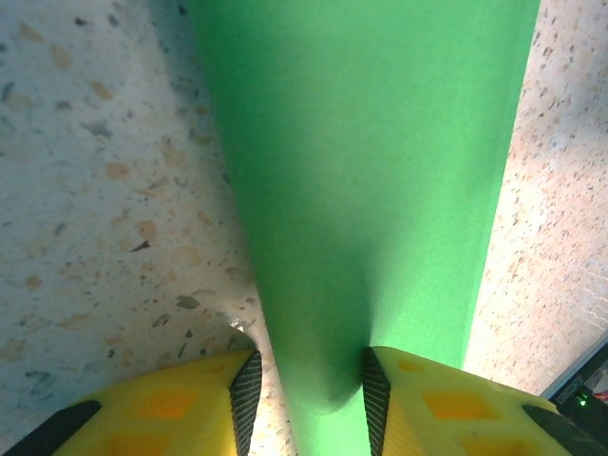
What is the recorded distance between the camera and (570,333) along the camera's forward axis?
289 mm

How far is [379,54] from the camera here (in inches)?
2.63

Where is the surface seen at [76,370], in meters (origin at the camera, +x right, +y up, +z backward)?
(-0.041, -0.026, -0.066)

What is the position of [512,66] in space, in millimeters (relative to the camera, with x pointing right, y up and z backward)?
(53, 41, -93)

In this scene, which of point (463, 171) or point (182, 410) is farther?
point (463, 171)

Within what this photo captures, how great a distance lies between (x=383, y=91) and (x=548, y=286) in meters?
0.190

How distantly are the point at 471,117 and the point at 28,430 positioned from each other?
11.3cm

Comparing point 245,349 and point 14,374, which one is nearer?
point 14,374

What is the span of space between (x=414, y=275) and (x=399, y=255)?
0.013m

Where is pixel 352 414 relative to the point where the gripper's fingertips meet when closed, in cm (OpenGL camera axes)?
(1.4, -2.5, -2.4)

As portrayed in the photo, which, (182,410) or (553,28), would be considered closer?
(182,410)

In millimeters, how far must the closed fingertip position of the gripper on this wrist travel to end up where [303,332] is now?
10

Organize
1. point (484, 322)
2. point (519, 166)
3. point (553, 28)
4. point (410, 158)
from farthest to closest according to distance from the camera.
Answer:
point (484, 322) > point (519, 166) > point (553, 28) > point (410, 158)

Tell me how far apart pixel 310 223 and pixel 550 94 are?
10.0cm

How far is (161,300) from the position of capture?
7.0cm

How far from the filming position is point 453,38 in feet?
0.247

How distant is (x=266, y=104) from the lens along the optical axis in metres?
0.060

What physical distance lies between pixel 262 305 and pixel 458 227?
63 mm

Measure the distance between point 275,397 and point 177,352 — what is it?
0.039 metres

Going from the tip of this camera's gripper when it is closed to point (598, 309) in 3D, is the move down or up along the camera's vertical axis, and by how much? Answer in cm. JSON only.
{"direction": "down", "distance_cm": 3.5}

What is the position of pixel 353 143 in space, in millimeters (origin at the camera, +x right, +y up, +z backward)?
(10, 16, -72)

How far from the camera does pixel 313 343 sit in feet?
0.303

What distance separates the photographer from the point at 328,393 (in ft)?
0.345

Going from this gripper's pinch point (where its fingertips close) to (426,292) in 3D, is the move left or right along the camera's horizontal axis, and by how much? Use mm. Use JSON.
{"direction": "right", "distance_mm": 37}

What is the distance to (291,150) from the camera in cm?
6.6

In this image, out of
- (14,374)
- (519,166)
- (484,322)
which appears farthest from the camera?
(484,322)

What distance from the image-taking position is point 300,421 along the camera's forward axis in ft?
0.367
